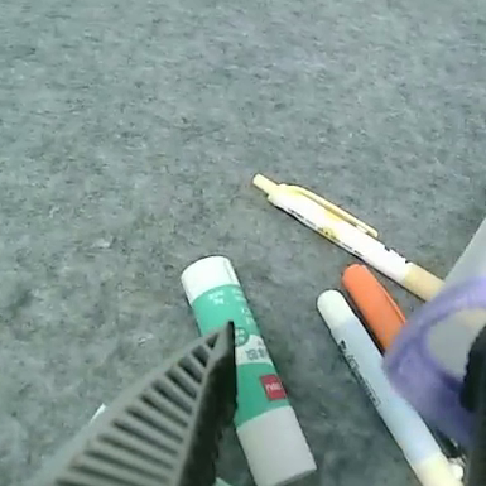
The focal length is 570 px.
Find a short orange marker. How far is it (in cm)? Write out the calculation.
Location: (373, 303)
Edges: (359, 312), (389, 294)
Apparent span = √((389 − 359)² + (312 − 294)²) = 35 px
True span ≈ 1.4 cm
Distance = focal length × true span / apparent span = 570 × 1.4 / 35 = 22.8 cm
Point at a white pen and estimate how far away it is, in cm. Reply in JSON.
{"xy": [380, 391], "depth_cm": 20.6}
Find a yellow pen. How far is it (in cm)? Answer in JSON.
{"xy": [337, 229], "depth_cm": 24.8}
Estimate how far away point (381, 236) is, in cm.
25.7
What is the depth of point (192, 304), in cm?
20.6
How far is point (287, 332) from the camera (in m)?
0.218
